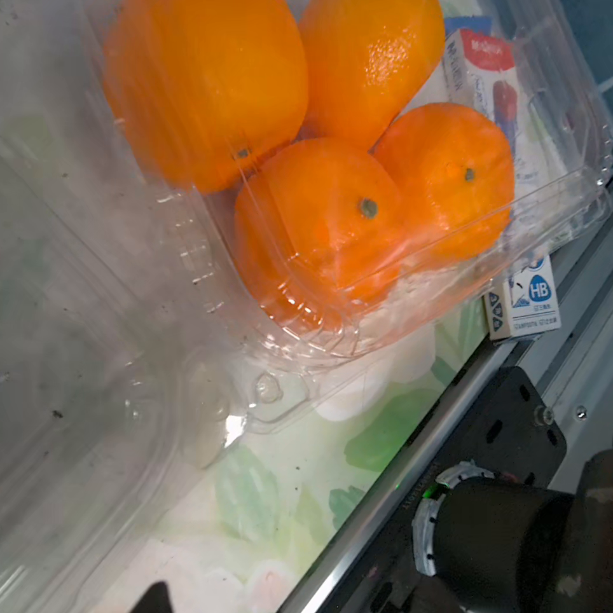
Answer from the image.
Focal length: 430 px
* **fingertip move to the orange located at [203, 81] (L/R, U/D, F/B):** left 29 mm, up 96 mm and forward 96 mm
